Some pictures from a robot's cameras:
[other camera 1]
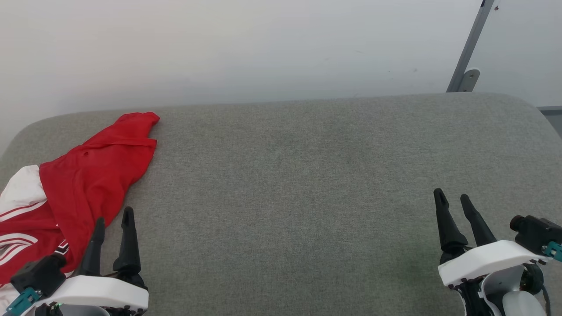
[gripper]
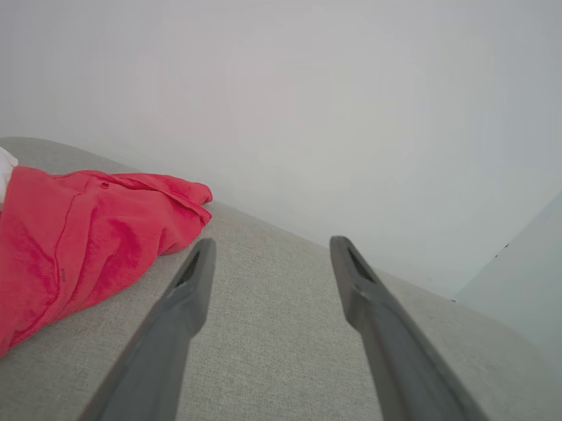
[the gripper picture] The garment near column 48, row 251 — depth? about 19.1 cm
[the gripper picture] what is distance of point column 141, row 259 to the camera about 23.5 cm
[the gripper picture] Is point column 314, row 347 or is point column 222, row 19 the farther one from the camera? point column 222, row 19
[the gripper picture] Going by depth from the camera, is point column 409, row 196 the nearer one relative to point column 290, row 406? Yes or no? no
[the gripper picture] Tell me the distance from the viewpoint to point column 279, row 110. about 53.3 cm
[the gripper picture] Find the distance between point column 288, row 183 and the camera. about 60.8 cm
